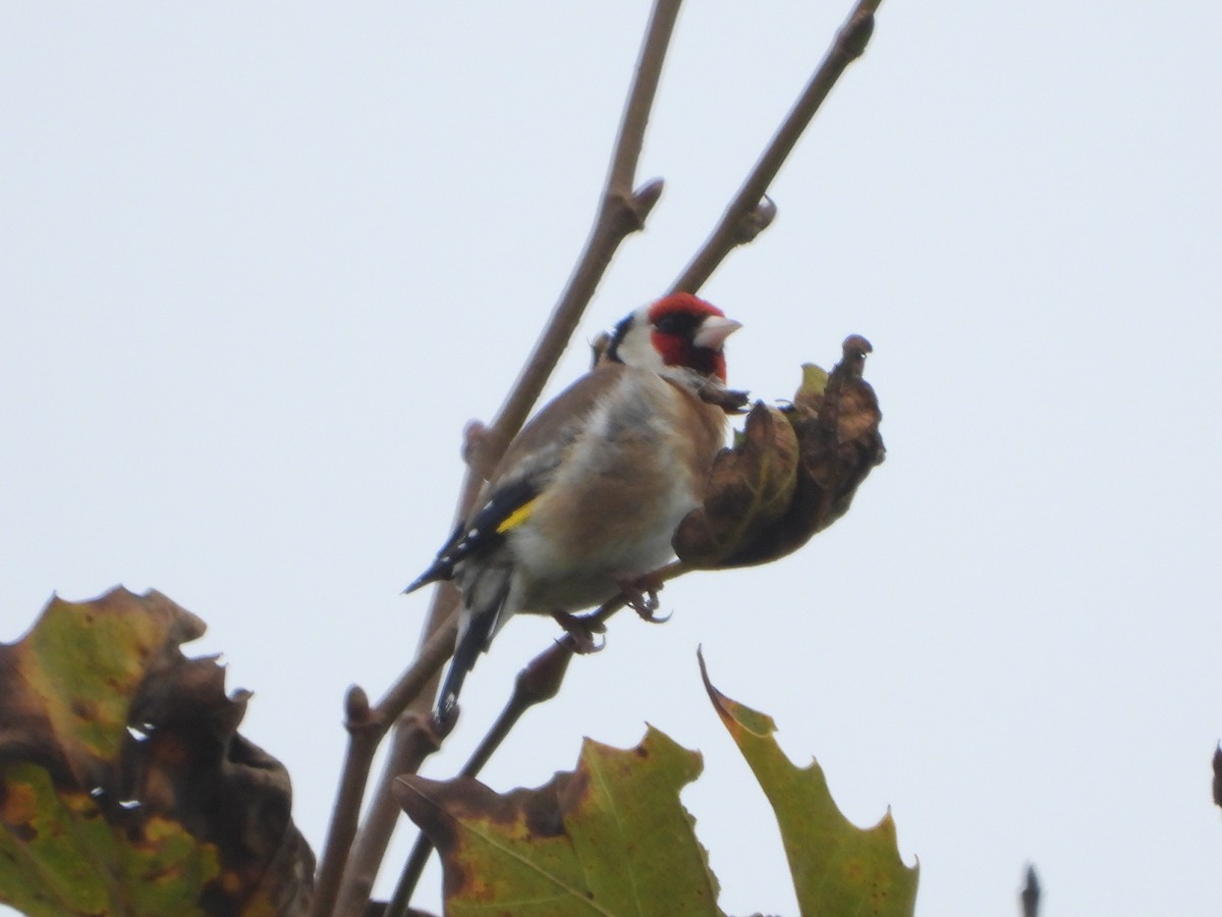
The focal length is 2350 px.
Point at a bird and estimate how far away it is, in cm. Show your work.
Pixel: (592, 483)
Opposite edges: (438, 714), (723, 314)
Apparent size = √((723 − 438)² + (714 − 314)²) = 491 px
Physical size ≈ 11.0 cm
Distance from the camera = focal length × physical size ÷ apparent size = 2350 × 11.0 ÷ 491 = 52.6 cm
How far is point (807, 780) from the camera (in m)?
0.32
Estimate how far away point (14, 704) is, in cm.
32.3
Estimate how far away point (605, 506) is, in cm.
52.1
